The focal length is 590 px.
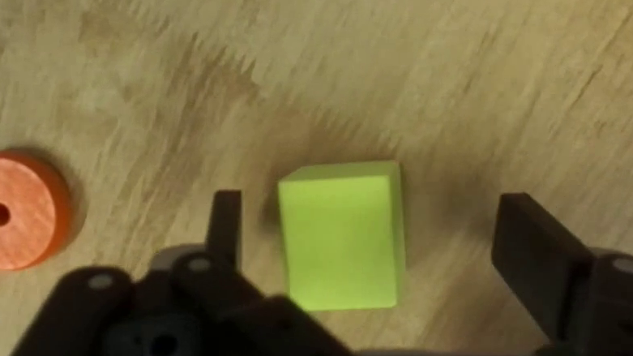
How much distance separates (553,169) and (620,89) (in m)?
0.03

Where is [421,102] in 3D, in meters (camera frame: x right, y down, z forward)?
(0.030, -0.022, 0.174)

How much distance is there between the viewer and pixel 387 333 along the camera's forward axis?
0.19m

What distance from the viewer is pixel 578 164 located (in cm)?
17.5

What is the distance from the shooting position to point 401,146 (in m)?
0.18

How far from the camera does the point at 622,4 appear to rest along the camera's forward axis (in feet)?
0.55

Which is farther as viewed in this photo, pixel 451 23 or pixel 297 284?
pixel 451 23

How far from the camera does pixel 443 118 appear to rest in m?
0.17

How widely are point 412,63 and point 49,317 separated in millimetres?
118

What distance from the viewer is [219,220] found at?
0.14 meters

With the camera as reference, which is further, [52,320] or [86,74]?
[86,74]

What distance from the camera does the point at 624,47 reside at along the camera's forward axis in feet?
0.56

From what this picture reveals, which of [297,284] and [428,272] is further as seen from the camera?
[428,272]

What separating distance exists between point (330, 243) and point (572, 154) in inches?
3.07

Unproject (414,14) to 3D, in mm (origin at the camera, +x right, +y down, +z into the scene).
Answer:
(27, -46, 169)

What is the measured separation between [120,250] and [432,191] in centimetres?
9.7

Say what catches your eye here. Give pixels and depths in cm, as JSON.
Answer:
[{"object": "yellow block", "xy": [340, 239], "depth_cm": 14.5}]

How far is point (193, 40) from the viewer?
17.2 cm
